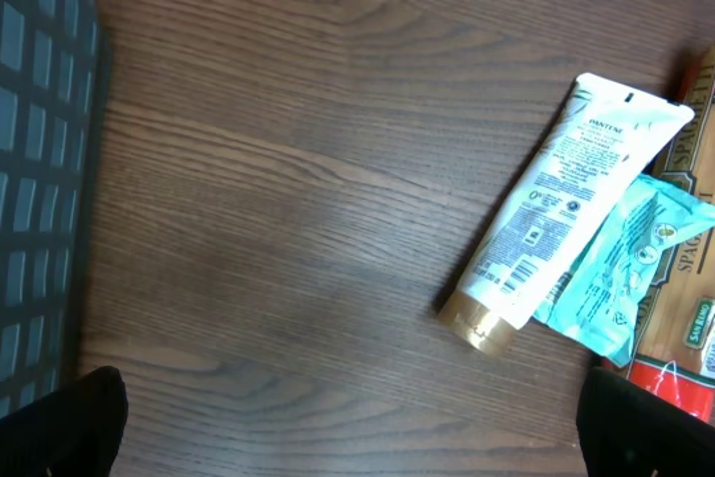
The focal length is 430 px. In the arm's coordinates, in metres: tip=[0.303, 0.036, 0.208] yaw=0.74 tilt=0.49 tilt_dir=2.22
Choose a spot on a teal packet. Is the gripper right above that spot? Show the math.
Teal packet: at (658, 216)
Spot straight below the gripper: (328, 295)
Offset right in the image: about 0.214 m
Offset up in the image: about 0.056 m
Image right, in the arm's axes = (cos(yaw), sin(yaw)) = (cos(0.74), sin(0.74)) = (0.738, 0.674)
Image up, in the arm's axes = (-sin(yaw), cos(yaw)) = (-0.674, 0.738)
Move = offset right * image right + offset up * image up = 0.214 * (0.738, 0.674) + 0.056 * (-0.674, 0.738) = (0.120, 0.186) m
Goal = tip + move = (0.303, 0.036) + (0.120, 0.186) = (0.423, 0.222) m
Length of the move = sqrt(0.120^2 + 0.186^2) = 0.221 m
Lined up (within 0.02 m)? 0.221 >= 0.02, so no
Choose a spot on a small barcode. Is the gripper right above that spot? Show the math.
Small barcode: at (523, 270)
Spot straight below the gripper: (328, 295)
Offset right in the image: about 0.122 m
Offset up in the image: about 0.020 m
Image right, in the arm's axes = (cos(yaw), sin(yaw)) = (cos(0.74), sin(0.74)) = (0.738, 0.674)
Image up, in the arm's axes = (-sin(yaw), cos(yaw)) = (-0.674, 0.738)
Move = offset right * image right + offset up * image up = 0.122 * (0.738, 0.674) + 0.020 * (-0.674, 0.738) = (0.077, 0.097) m
Goal = tip + move = (0.303, 0.036) + (0.077, 0.097) = (0.380, 0.133) m
Length of the move = sqrt(0.077^2 + 0.097^2) = 0.124 m
Lined up (within 0.02 m)? 0.124 >= 0.02, so no
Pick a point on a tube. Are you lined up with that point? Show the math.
Tube: at (617, 125)
Spot straight below the gripper: (328, 295)
Offset right in the image: about 0.192 m
Offset up in the image: about 0.118 m
Image right, in the arm's axes = (cos(yaw), sin(yaw)) = (cos(0.74), sin(0.74)) = (0.738, 0.674)
Image up, in the arm's axes = (-sin(yaw), cos(yaw)) = (-0.674, 0.738)
Move = offset right * image right + offset up * image up = 0.192 * (0.738, 0.674) + 0.118 * (-0.674, 0.738) = (0.062, 0.216) m
Goal = tip + move = (0.303, 0.036) + (0.062, 0.216) = (0.365, 0.252) m
Length of the move = sqrt(0.062^2 + 0.216^2) = 0.225 m
Lined up (within 0.02 m)? 0.225 >= 0.02, so no
